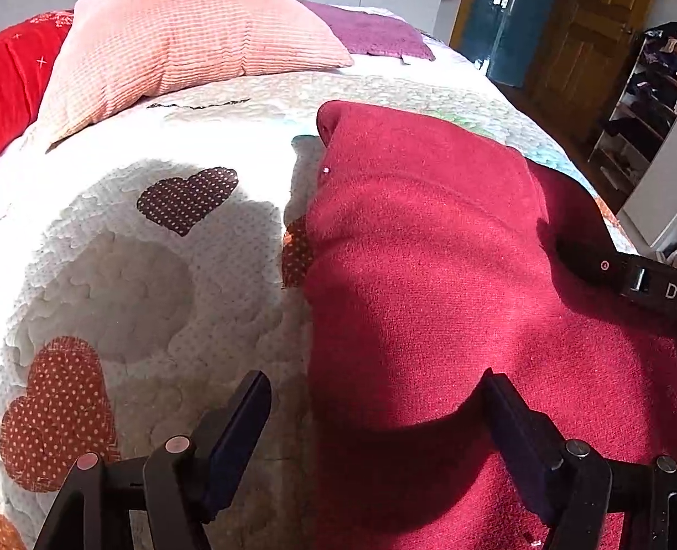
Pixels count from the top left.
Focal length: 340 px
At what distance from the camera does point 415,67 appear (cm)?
49.2
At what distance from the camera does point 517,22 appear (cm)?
198.6
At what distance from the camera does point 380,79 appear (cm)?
40.4
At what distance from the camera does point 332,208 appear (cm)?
13.5
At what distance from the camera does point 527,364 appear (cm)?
11.2
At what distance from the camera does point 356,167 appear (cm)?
14.5
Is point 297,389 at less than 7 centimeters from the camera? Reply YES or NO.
NO
